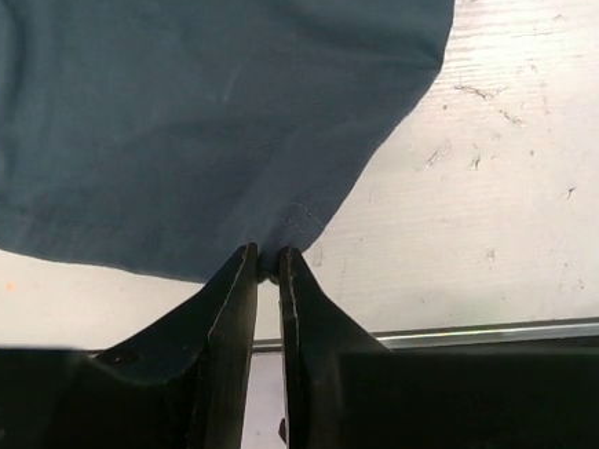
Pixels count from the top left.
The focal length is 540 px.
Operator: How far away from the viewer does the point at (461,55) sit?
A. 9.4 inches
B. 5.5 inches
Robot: A
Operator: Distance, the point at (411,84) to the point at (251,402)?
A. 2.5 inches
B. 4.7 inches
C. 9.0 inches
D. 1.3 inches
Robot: C
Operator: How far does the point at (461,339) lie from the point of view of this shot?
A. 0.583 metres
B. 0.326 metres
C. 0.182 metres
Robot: B
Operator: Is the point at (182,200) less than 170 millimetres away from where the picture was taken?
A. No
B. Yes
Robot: A
